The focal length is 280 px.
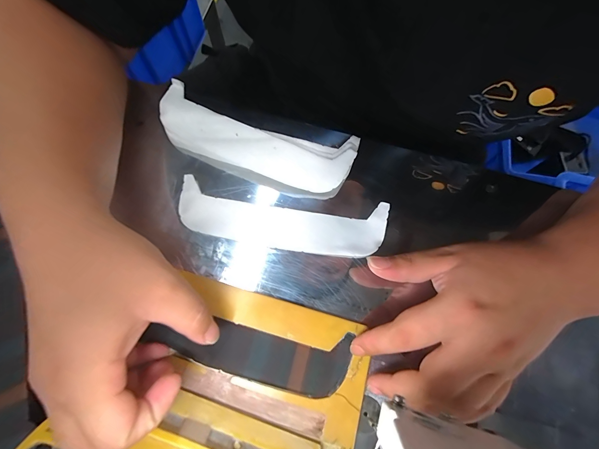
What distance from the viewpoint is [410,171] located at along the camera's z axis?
1.195 ft

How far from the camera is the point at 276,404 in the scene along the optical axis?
216 millimetres

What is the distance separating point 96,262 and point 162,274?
3.4 cm

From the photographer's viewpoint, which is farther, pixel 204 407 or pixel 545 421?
pixel 545 421

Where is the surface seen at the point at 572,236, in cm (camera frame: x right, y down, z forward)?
(20.1, 0.9, 20.7)

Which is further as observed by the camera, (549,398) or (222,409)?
(549,398)

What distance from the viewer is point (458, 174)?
0.335 m

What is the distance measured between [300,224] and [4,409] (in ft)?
0.877

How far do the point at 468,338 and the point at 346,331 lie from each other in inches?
3.51

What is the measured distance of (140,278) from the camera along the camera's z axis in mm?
158

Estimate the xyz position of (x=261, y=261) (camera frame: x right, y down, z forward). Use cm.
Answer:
(-3.5, 3.4, 25.4)

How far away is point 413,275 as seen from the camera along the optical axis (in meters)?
0.214

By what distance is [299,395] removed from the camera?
0.220m

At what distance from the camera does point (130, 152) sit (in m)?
0.260

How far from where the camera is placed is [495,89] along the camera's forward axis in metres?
0.225

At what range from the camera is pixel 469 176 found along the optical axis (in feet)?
1.106

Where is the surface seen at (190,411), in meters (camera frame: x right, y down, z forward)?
(-0.079, 0.136, 0.200)

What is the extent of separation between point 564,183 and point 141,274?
661 mm

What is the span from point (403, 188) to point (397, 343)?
259 mm

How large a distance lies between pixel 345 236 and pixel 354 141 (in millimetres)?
95
